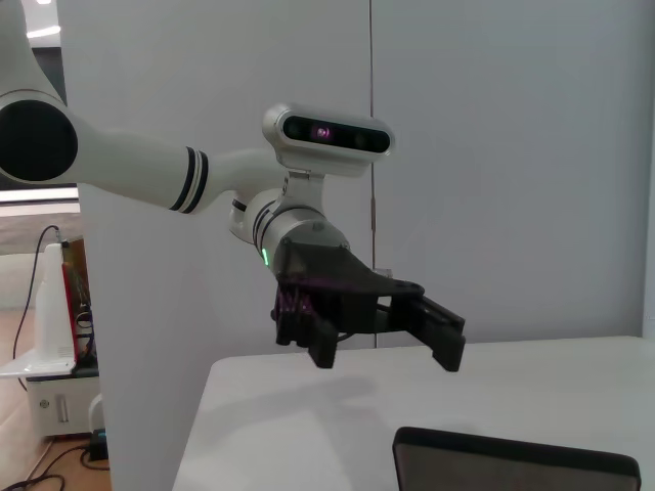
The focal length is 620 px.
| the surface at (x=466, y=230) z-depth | 846 mm |
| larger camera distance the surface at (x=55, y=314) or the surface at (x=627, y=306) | the surface at (x=55, y=314) |
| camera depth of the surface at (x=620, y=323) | 879 mm |
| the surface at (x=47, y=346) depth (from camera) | 2118 mm |
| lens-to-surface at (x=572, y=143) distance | 824 mm |
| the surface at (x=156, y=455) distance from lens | 905 mm |
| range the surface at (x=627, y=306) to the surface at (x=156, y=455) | 704 mm |
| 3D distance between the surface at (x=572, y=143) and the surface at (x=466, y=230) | 178 mm |
